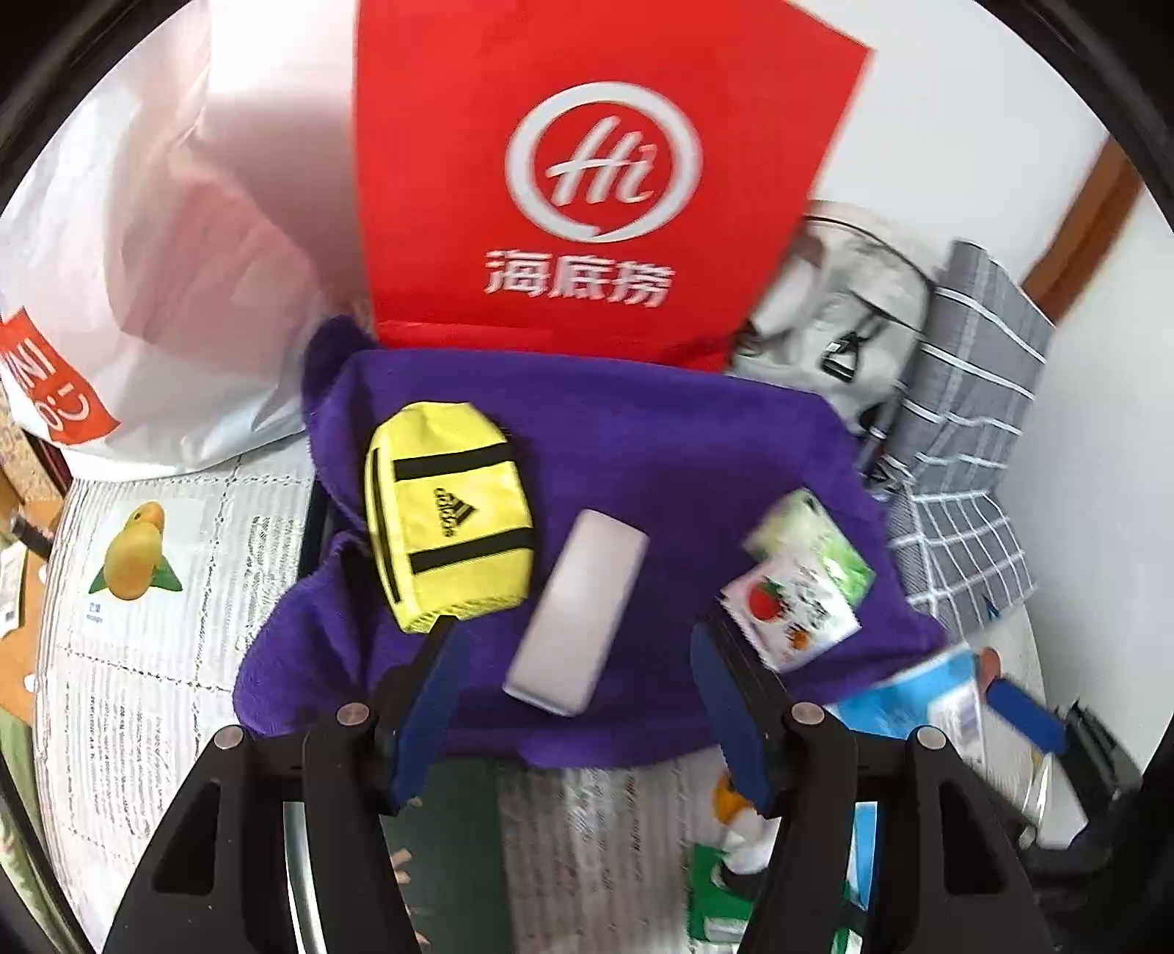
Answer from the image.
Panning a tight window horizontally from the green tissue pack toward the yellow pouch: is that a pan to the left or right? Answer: Left
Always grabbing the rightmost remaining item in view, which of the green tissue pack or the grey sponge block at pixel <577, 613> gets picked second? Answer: The grey sponge block
